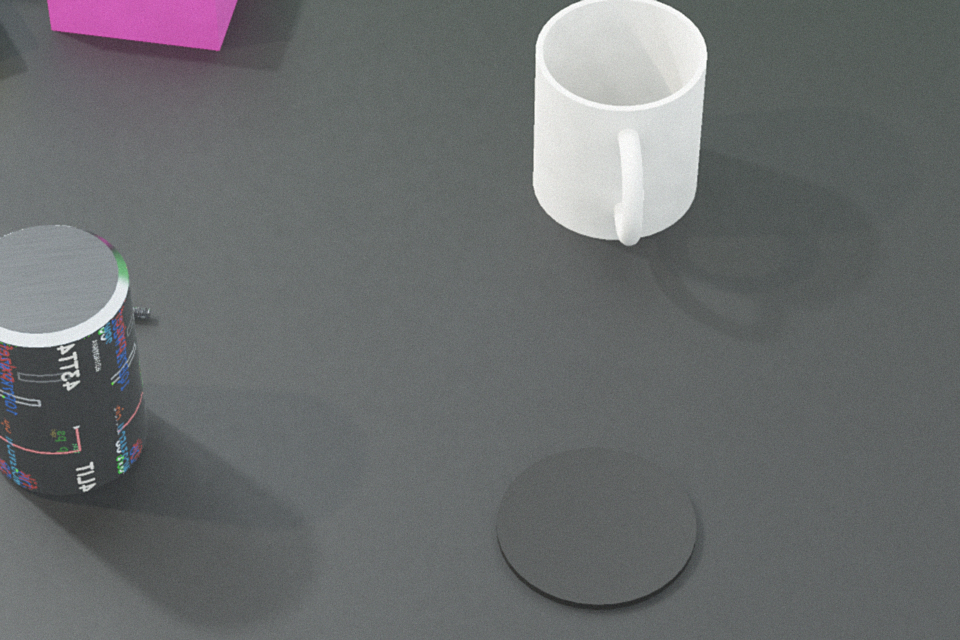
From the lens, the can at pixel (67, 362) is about 1.3 meters away.
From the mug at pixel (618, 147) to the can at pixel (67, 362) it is 0.3 meters.
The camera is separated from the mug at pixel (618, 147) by 1.4 meters.
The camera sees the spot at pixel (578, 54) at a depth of 1.5 meters.
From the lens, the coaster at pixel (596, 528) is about 1.3 meters away.
